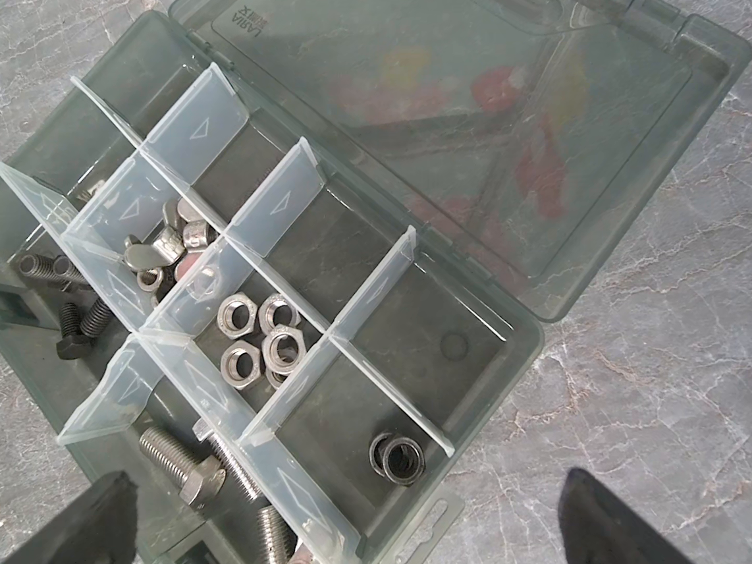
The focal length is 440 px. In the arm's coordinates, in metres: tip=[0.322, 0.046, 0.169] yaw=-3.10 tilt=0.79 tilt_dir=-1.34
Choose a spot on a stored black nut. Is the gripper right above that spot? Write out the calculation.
Stored black nut: pixel (399, 456)
Going straight down, the gripper lands at: (392, 444)
Gap right in the picture ≈ 0.003 m
Gap up in the picture ≈ -0.006 m
Picture right, in the arm's axes = (cos(yaw), sin(yaw)) = (cos(-3.10), sin(-3.10)) = (-0.999, -0.042)
Picture up, in the arm's axes = (-sin(yaw), cos(yaw)) = (0.042, -0.999)
Move = gap right · picture right + gap up · picture up = 0.003 · (-0.999, -0.042) + (-0.006) · (0.042, -0.999) = (-0.003, 0.006) m
Goal = tip + move = (0.322, 0.046) + (-0.003, 0.006) = (0.319, 0.052) m
Length of the move = √((-0.003)² + 0.006²) = 0.007 m
Lined up (within 0.02 m)? 0.007 < 0.02, so yes
